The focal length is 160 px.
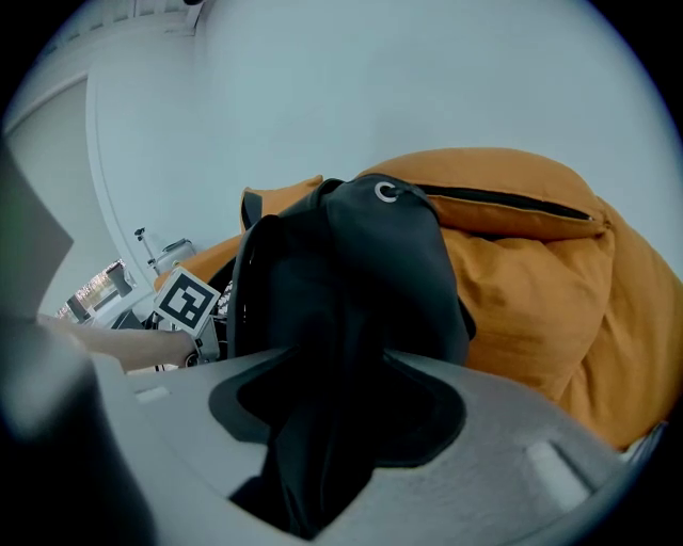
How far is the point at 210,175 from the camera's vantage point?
40.78 inches

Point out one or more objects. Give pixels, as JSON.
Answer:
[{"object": "backpack", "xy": [363, 278]}]

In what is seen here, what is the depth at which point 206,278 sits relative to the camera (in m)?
0.680

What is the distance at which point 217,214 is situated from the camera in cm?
121.1

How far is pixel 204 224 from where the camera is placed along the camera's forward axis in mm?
1166

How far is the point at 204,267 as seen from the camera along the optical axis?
668mm
